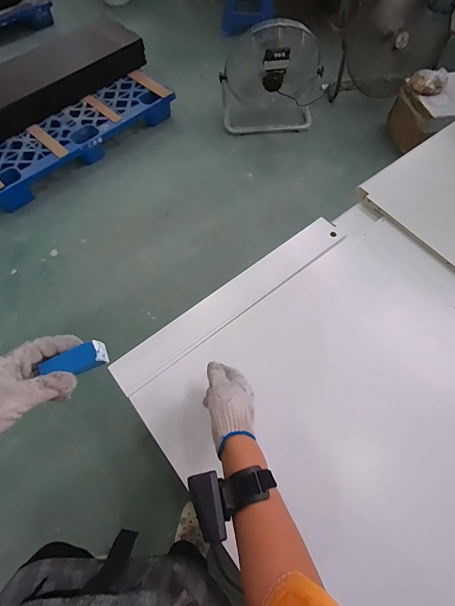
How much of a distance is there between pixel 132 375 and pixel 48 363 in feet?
0.839

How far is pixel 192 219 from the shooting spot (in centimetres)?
174.1

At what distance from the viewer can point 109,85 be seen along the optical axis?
211.3 centimetres

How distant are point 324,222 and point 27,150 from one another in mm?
1806

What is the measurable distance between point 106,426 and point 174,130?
5.866ft

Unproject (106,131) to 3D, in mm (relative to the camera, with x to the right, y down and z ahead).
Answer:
(-697, -994, 1918)

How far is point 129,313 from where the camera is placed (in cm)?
153.8

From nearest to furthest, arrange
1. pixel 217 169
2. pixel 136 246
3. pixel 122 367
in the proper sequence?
pixel 122 367, pixel 136 246, pixel 217 169

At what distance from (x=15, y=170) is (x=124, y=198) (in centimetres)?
57.1

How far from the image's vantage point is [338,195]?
1754 millimetres

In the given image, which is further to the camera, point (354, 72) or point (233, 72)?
point (354, 72)

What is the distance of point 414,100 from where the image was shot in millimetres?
1867

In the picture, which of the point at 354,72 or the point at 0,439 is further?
the point at 354,72

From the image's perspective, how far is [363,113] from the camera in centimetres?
229.4

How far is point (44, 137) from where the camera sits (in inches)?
73.41

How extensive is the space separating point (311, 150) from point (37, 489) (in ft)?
6.793

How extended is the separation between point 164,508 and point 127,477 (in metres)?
0.177

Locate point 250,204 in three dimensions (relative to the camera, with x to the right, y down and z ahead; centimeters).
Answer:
(12.5, -53.0, 178.7)

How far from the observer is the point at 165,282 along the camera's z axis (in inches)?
62.31

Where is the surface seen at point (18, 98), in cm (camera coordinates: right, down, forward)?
(-114.8, -112.0, 181.9)

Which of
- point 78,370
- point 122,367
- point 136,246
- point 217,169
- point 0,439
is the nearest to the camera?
point 78,370

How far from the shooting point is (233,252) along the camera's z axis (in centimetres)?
164.5

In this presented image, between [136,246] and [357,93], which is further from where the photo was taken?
[357,93]
